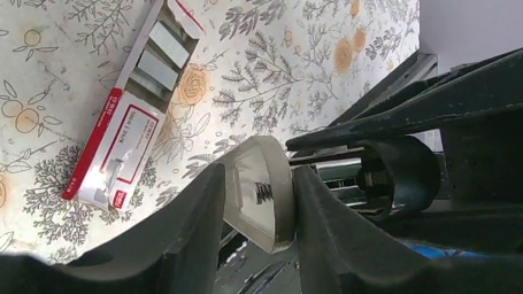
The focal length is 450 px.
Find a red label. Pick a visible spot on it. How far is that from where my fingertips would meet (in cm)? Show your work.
Where the fingertips would meet: at (255, 171), depth ~ 14.9 cm
Red label: at (86, 157), depth ~ 24.6 cm
Forward = object depth - fingertip depth = 24.6 - 14.9 = 9.7 cm
Right of the fingertips ~ -9.6 cm
Down from the fingertips ~ 0.5 cm
Distance = sqrt(forward**2 + right**2 + down**2) = sqrt(9.7**2 + (-9.6)**2 + 0.5**2) = 13.7 cm
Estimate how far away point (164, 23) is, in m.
0.275
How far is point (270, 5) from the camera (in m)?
0.371
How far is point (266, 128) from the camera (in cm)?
39.3
